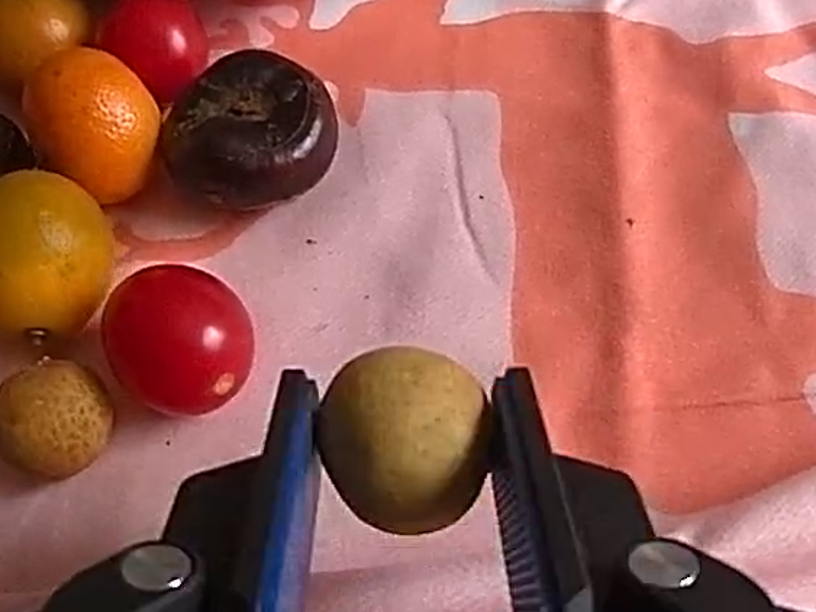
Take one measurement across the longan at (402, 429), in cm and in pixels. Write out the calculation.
Physical size ≈ 2.5 cm
Opposite edges: (402, 345), (402, 537)
Apparent size = 537 - 345 = 192 px
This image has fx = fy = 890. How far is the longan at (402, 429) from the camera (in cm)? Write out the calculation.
Distance = focal length * physical size / apparent size = 890 * 2.5 / 192 = 11.6 cm
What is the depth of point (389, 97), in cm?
22.2
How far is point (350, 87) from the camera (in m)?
0.227
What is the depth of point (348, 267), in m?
0.192
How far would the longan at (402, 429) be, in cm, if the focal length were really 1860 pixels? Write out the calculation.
Distance = focal length * physical size / apparent size = 1860 * 2.5 / 192 = 24.2 cm
